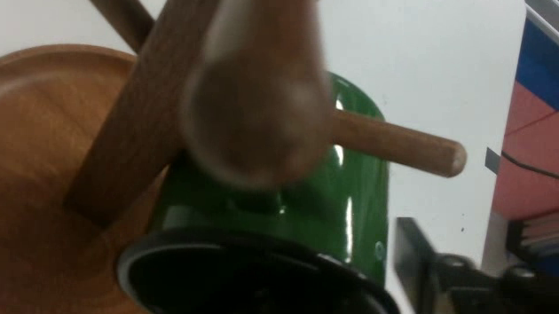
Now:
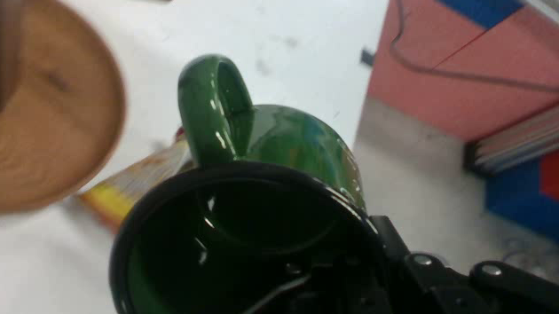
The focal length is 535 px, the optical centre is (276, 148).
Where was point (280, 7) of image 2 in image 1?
[403, 96]
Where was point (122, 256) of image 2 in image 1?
moved
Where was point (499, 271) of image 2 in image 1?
on the gripper
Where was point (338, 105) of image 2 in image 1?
[464, 217]
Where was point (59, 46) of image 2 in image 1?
hidden
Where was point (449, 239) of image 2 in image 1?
out of view
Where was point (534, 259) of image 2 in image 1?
out of view
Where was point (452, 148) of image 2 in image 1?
[496, 225]
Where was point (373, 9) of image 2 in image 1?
[497, 103]
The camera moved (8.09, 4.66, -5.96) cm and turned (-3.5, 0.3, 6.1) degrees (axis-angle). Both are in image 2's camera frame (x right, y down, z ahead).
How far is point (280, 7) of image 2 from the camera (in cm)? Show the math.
In image 1: (403, 96)
Lens distortion: small
Without the rotation = (403, 96) rotated by (3.5, -0.3, -6.1) degrees = (393, 50)
Parallax in x = 393 − 280 = 113 px
Pixels from centre = 393 − 276 = 117 px
Depth = (focal length × move right − pixels from centre × move ahead) ÷ parallax = (535 × 8.09 − 117 × (-5.96)) ÷ 113 = (4328.15 − (-697.32)) ÷ 113 = 5025.47 ÷ 113 = 44.5 cm
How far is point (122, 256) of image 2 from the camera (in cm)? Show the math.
In image 1: it moved, so can't triangulate
Depth ≈ 14.8 cm
